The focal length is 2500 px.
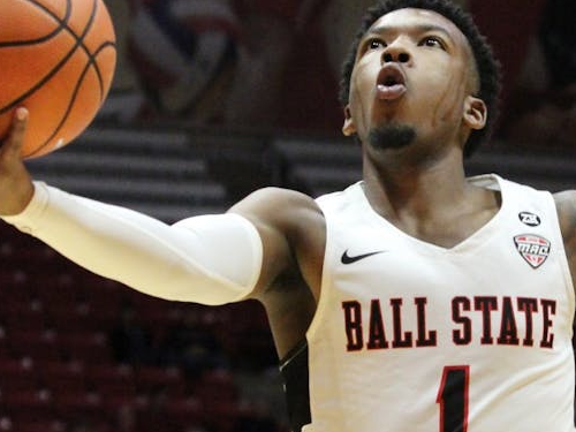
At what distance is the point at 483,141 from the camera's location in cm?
715

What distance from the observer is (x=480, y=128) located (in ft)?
22.5

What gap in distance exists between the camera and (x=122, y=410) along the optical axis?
20124 millimetres

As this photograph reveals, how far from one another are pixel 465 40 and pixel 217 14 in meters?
19.4

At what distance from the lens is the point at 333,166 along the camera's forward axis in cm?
2777

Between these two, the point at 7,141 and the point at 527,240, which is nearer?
the point at 7,141

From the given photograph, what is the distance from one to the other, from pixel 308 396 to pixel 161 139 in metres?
22.0

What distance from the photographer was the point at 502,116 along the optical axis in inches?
1086

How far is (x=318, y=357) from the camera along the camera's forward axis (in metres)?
5.94

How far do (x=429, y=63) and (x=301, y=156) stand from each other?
21.3m

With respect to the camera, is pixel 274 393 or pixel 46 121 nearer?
pixel 46 121

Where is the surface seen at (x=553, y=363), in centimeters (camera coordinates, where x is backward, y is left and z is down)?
(-605, -64, 36)

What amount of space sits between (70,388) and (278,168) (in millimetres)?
6727

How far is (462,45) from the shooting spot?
6695 mm

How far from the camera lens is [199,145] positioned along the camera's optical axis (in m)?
28.0

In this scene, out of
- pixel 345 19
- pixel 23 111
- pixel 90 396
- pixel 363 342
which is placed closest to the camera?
pixel 23 111

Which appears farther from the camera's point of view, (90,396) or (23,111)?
(90,396)

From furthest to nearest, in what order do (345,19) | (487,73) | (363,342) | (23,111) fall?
(345,19) > (487,73) > (363,342) > (23,111)

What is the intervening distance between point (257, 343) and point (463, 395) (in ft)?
59.5

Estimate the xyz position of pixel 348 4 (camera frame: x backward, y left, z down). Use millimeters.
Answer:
(-26330, -636, -2232)

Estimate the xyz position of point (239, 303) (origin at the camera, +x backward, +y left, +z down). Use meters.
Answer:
(-24.94, 0.49, 0.87)

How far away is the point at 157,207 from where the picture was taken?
26515 millimetres

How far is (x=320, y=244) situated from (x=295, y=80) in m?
20.8
